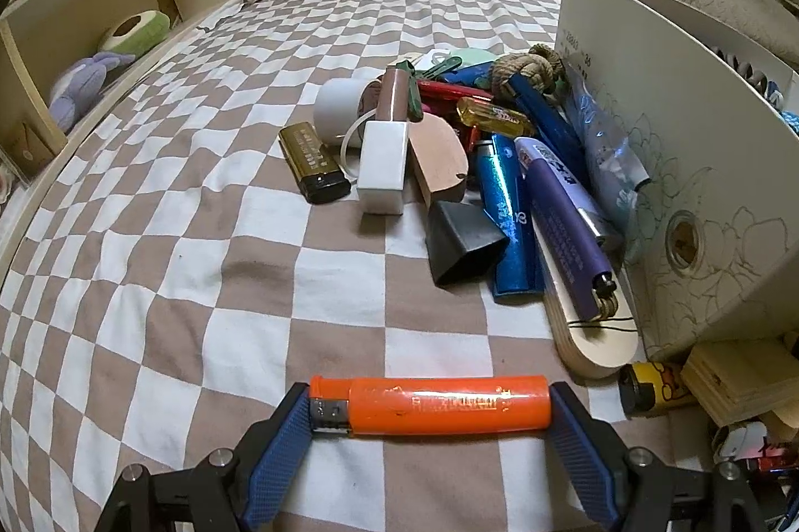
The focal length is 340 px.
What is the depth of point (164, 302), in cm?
13.1
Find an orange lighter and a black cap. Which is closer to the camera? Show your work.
Orange lighter: at (446, 405), depth ≈ 10.5 cm
Black cap: at (463, 244), depth ≈ 13.2 cm
Depths: 10.5 < 13.2
Closer: orange lighter
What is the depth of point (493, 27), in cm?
33.1
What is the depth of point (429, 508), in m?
0.097
